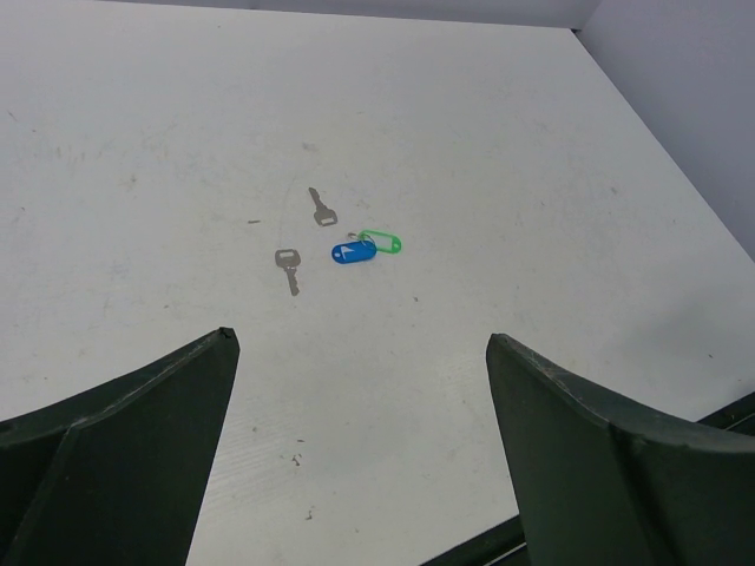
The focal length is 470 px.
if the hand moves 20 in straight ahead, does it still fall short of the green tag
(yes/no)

no

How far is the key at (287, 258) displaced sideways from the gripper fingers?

Best guess: 3.4 in to the left.

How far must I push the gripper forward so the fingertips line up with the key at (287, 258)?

Looks like 9.2 in.

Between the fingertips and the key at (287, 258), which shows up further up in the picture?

The key at (287, 258) is further up in the picture.

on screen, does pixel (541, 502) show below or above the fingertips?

Pixel (541, 502) appears below the fingertips in the picture.

